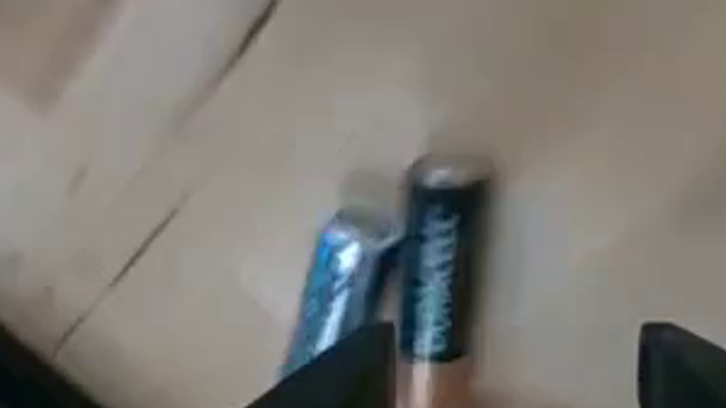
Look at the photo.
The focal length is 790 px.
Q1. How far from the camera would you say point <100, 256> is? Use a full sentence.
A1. From the viewpoint of this photo, point <100, 256> is 0.161 m away.

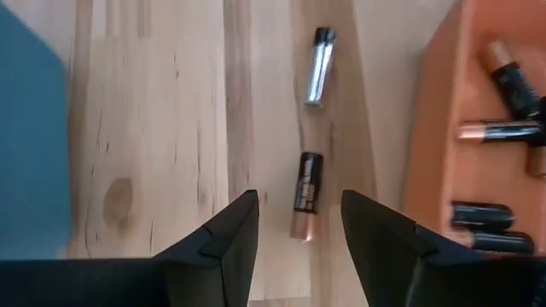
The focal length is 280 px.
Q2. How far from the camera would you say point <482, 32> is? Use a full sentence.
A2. From the viewpoint of this photo, point <482, 32> is 0.162 m away.

